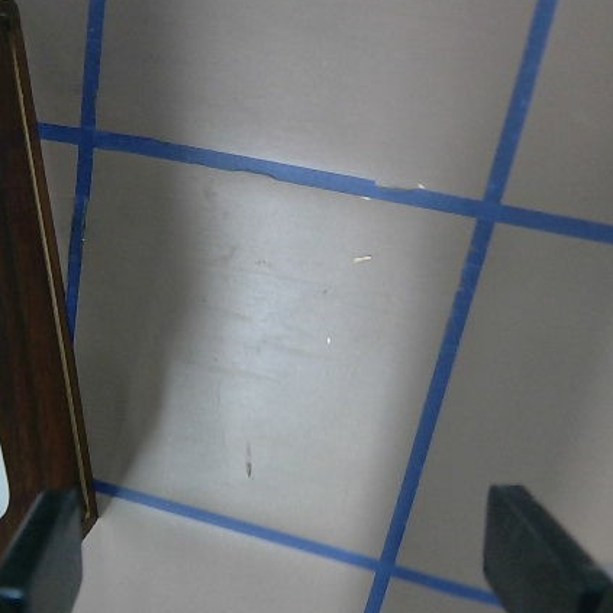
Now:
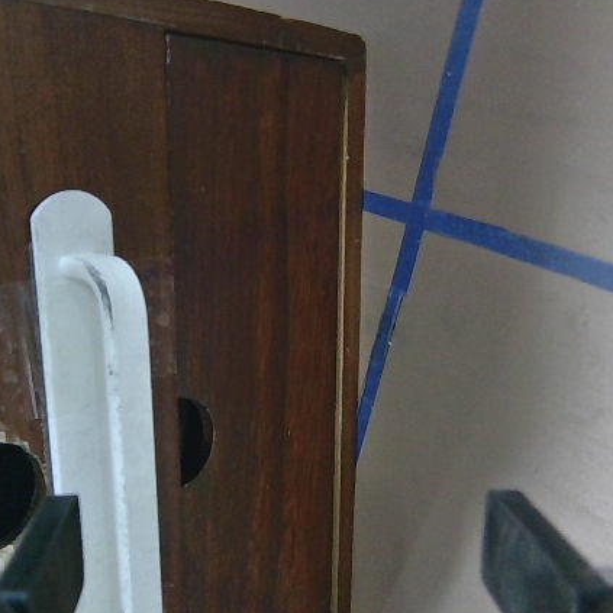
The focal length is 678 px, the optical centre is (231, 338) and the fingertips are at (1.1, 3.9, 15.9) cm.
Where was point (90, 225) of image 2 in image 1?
out of view
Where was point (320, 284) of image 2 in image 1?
[24, 196]
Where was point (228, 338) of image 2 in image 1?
out of view
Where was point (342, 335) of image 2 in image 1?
[44, 236]
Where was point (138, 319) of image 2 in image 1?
out of view
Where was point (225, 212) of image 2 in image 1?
out of view
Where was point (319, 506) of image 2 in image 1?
[55, 378]
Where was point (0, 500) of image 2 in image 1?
out of view
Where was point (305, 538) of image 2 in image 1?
[51, 406]
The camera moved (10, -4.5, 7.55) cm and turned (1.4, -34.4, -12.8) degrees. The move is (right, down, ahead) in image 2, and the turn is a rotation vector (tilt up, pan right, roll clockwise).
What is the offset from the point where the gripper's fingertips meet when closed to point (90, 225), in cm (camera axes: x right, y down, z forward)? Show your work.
Same point in image 1: out of view, so can't triangulate
Estimated depth ≈ 23.0 cm
Right of the camera = (x - centre x) × depth / focal length = (90 - 231) × 23.0 / 678 = -4.8 cm
Down from the camera = (y - centre y) × depth / focal length = (225 - 338) × 23.0 / 678 = -3.8 cm
Offset = (right, down, depth) - fingertips = (-4.8, -3.8, 23.0) - (1.1, 3.9, 15.9) = (-5.9, -7.7, 7.1) cm
Between the fingers? no
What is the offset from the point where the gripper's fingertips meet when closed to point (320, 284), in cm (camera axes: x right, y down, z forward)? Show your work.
Same point in image 1: (24, 196)
Lens distortion: small
Corrected for the turn = (24, 196) rotated by (-1.4, 34.4, 12.8) degrees = (476, 216)
Disparity in x = 476 - 320 = 156 px
Pixels from centre = 476 - 231 = 245 px
Depth = (focal length × move right - pixels from centre × move ahead) / disparity = (678 × 10 - 245 × 7.55) / 156 = (6780 - 1849.75) / 156 = 4930.25 / 156 = 31.6 cm
Right of the camera = (x - centre x) × depth / focal length = (320 - 231) × 31.6 / 678 = 4.1 cm
Down from the camera = (y - centre y) × depth / focal length = (284 - 338) × 31.6 / 678 = -2.5 cm
Offset = (right, down, depth) - fingertips = (4.1, -2.5, 31.6) - (1.1, 3.9, 15.9) = (3.0, -6.4, 15.7) cm
Between the fingers? no
